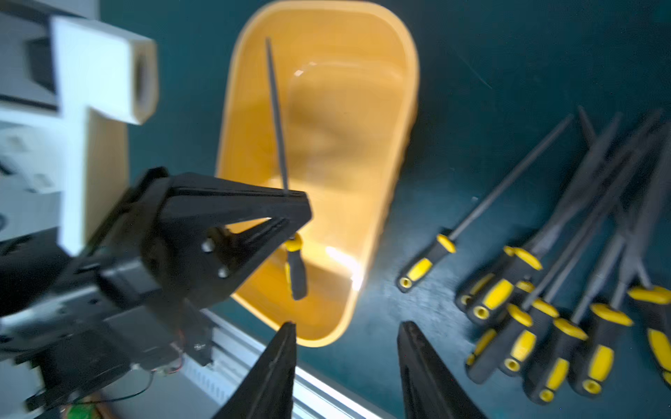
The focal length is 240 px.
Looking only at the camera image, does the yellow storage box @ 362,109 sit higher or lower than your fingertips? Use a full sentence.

The yellow storage box @ 362,109 is higher in the camera image.

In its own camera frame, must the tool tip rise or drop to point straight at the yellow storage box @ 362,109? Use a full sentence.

Seen from the hand camera, aiming at the yellow storage box @ 362,109 calls for a shift up.

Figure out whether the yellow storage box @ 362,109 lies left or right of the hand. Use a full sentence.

Horizontally, the yellow storage box @ 362,109 is offset from the gripper to the right.

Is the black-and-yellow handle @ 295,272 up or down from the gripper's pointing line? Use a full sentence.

In the gripper frame, the vertical direction toward the black-and-yellow handle @ 295,272 is down.

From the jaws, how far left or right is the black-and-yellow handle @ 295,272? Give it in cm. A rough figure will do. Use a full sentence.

With respect to the gripper tips, the lateral displacement of the black-and-yellow handle @ 295,272 is 3 cm to the left.

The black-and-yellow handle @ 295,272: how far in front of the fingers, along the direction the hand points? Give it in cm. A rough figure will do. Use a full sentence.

Only counting the approach direction, the black-and-yellow handle @ 295,272 is forward of the fingertip plane by 7 cm.

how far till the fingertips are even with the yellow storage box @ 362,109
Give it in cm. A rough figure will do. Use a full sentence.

Along where the gripper points, the separation between its tips and the yellow storage box @ 362,109 is 18 cm.

